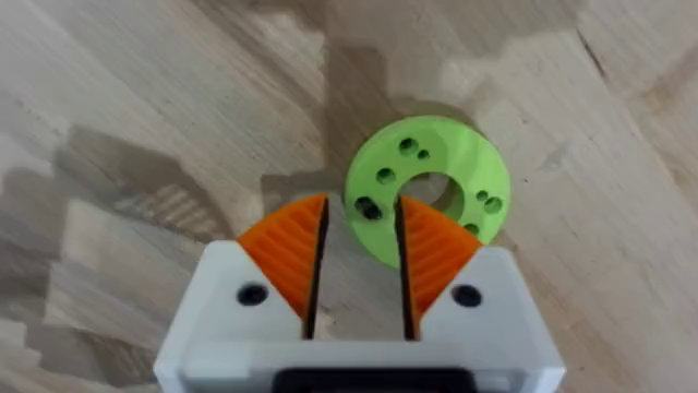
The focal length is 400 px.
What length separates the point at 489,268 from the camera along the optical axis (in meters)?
0.12

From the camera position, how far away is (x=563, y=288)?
10.44 inches

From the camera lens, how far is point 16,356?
0.885ft

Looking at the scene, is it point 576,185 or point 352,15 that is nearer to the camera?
point 352,15

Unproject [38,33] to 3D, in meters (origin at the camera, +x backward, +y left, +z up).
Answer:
(-0.190, 0.151, 0.075)

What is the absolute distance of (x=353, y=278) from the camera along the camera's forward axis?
25.5cm

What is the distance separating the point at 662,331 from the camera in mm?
284

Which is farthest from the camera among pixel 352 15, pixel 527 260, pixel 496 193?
pixel 527 260

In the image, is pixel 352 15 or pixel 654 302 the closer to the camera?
pixel 352 15

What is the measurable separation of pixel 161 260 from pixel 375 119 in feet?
0.51

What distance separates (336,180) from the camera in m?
0.23

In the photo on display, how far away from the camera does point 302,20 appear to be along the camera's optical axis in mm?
193

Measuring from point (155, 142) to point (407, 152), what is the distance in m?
0.13

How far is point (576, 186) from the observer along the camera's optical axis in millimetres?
235

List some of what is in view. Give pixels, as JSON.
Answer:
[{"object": "lime-green ring", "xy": [429, 191]}]

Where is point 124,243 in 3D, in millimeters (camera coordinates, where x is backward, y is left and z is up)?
(-238, 137, -32)

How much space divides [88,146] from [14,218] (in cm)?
6.8

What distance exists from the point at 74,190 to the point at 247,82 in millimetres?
117
